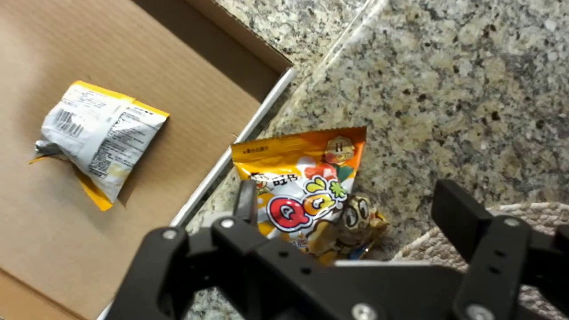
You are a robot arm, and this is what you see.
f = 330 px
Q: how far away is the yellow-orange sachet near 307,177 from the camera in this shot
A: 21.3 cm
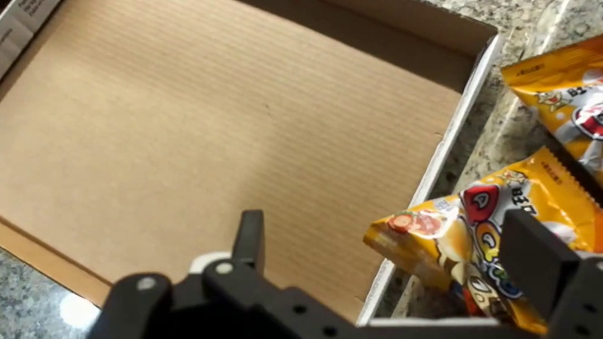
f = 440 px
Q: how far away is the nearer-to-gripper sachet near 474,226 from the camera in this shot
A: 21.8 cm
